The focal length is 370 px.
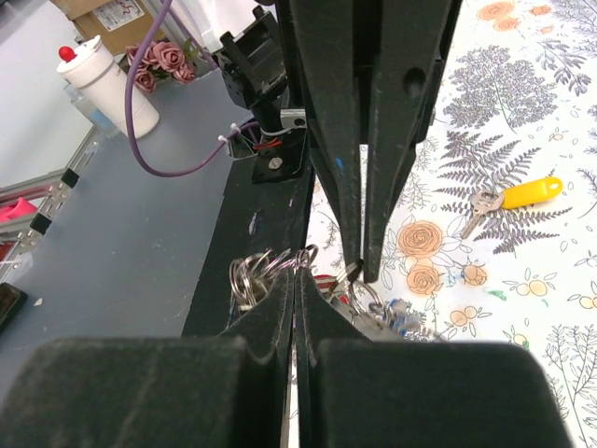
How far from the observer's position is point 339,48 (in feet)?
0.41

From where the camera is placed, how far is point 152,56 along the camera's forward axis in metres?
0.72

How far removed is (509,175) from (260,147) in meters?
0.30

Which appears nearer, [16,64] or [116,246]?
[116,246]

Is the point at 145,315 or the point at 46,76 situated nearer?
the point at 145,315

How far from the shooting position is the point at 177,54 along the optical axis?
70.8cm

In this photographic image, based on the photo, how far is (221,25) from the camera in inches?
14.68

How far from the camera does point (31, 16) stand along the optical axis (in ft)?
7.14

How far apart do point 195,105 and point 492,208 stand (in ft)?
1.83

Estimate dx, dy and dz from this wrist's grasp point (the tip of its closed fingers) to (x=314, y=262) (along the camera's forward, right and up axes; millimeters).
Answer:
(213, 17, -15)

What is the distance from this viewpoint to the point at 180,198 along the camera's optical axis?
526mm

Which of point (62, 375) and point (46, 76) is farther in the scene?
point (46, 76)

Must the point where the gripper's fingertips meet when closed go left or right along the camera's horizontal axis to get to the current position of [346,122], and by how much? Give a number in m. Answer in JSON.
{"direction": "right", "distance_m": 0.019}

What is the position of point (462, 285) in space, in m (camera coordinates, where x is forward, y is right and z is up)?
(0.292, 0.131, -0.046)

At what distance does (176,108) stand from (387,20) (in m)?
0.67

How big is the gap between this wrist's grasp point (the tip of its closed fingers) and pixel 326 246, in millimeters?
221

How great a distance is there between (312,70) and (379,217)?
0.197 ft

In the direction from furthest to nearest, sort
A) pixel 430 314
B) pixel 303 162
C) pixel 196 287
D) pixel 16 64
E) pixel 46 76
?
pixel 46 76 > pixel 16 64 > pixel 303 162 > pixel 196 287 > pixel 430 314

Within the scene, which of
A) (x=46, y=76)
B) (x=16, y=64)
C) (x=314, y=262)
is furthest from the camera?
(x=46, y=76)

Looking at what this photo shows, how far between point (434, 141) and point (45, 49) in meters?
2.70

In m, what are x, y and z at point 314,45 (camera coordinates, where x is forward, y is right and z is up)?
(0.127, 0.006, 0.063)

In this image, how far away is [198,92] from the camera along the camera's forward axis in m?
0.71

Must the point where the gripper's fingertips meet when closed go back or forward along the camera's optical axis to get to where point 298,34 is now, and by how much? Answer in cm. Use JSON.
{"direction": "back", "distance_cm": 2.3}

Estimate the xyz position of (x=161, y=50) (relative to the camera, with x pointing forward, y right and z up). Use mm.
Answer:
(703, -265, 343)

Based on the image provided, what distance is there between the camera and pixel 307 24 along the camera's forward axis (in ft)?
0.41

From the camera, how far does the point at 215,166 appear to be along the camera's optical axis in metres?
0.54

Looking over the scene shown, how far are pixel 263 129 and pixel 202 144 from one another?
147 millimetres
